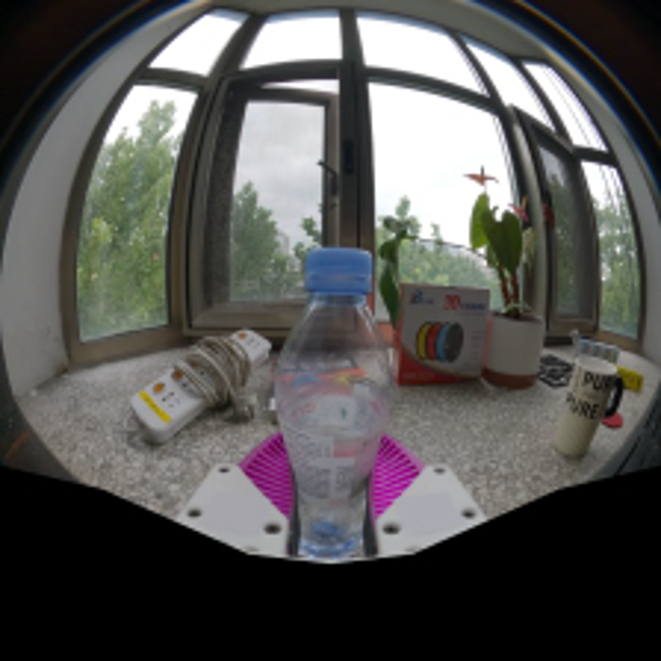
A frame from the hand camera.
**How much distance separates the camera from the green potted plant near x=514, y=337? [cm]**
43.8

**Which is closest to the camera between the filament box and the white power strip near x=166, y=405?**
white power strip

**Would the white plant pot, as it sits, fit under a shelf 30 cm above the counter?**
Yes

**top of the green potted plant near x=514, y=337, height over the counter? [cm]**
40.1

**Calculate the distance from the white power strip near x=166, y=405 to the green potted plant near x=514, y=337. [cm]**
63.9

